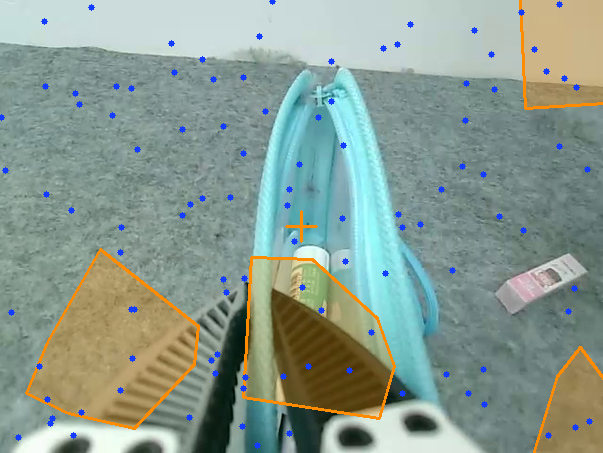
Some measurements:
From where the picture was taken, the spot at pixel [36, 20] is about 54.6 cm away.
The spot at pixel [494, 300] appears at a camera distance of 35.0 cm.
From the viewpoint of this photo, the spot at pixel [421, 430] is 7.7 cm away.
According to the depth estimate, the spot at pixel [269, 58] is 58.5 cm from the camera.
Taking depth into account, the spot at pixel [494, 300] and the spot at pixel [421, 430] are 30.6 cm apart.
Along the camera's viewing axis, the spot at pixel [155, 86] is 50.3 cm out.
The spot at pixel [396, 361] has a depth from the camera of 11.8 cm.
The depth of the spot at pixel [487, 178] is 44.7 cm.
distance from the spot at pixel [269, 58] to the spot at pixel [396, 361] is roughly 54.6 cm
